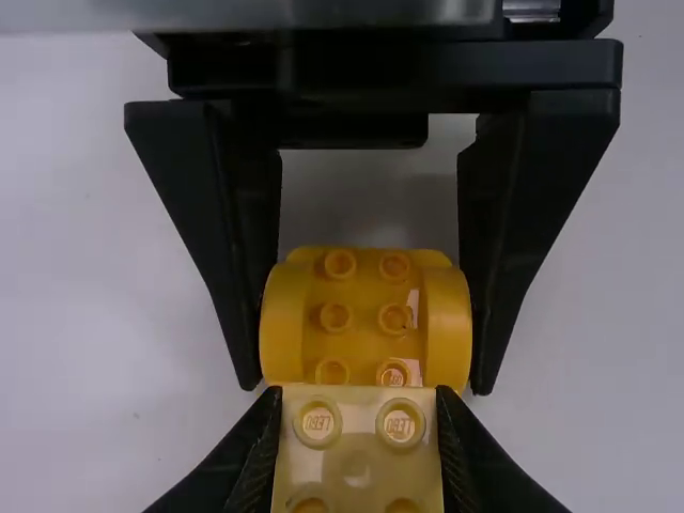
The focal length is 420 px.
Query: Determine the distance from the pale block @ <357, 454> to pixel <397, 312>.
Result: Roughly 0.034 m
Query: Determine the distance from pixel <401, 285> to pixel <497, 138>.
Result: Roughly 0.042 m
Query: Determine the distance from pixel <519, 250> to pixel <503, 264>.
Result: Roughly 0.005 m
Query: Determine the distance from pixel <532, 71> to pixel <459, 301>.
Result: Roughly 0.052 m
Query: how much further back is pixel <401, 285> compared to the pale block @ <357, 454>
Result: Roughly 0.020 m
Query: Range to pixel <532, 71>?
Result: Roughly 0.082 m
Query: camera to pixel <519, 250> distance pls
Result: Roughly 0.097 m
